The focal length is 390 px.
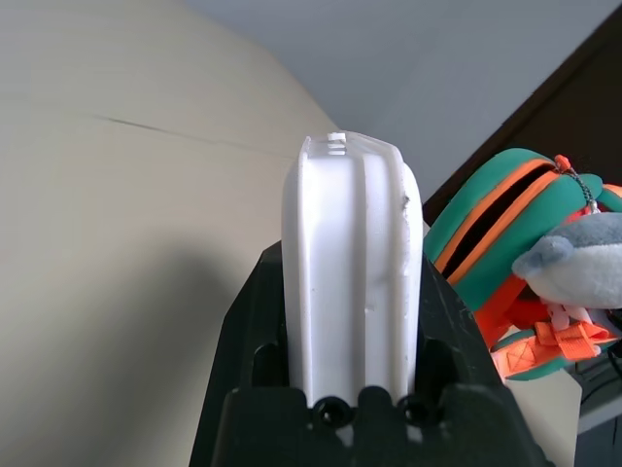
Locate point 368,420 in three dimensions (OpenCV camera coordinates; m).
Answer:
(0.009, 0.028, 0.059)

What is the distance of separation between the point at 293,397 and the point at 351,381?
18mm

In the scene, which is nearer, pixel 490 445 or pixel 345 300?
pixel 490 445

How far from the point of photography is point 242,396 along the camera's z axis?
0.06m

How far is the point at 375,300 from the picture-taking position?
0.255 feet

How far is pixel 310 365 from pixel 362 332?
0.49 inches

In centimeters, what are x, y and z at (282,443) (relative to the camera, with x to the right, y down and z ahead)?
(-0.4, 3.0, 5.6)

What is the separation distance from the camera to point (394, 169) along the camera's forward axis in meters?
0.08

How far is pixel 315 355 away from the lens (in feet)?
0.25

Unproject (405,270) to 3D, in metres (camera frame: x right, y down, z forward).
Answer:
(0.019, 0.007, 0.077)

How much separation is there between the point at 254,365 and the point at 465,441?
0.122 ft

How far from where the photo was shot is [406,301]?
0.253ft

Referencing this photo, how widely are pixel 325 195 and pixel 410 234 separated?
19mm

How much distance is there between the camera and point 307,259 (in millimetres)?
78

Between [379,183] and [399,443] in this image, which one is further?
[379,183]

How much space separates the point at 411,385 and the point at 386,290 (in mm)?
20

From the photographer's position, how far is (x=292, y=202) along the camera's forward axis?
7.8 centimetres

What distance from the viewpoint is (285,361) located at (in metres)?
0.08

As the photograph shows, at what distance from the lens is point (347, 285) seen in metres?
0.08

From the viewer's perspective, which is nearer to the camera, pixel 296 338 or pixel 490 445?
pixel 490 445
